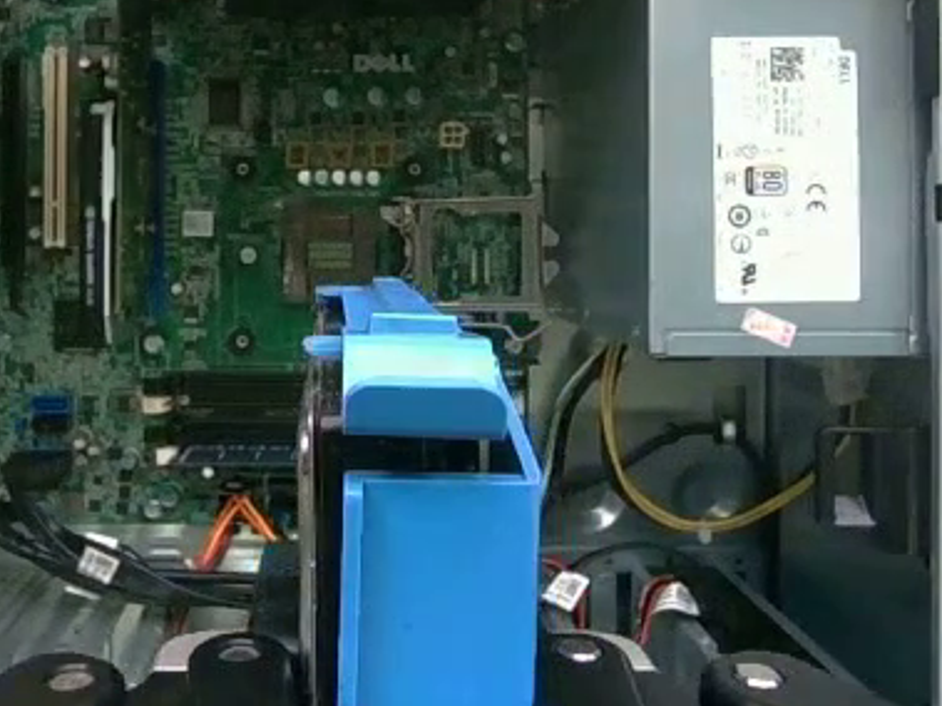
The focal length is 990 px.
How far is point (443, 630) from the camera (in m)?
0.10
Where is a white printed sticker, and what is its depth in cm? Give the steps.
Location: (789, 247)
Endpoints: (785, 38), (785, 302)
Size in pixels = 302 - 38 = 264 px
True size ≈ 7.7 cm
Depth = focal length * true size / size in pixels = 990 * 7.7 / 264 = 28.9 cm
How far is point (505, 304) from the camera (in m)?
0.41
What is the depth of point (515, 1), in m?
0.43
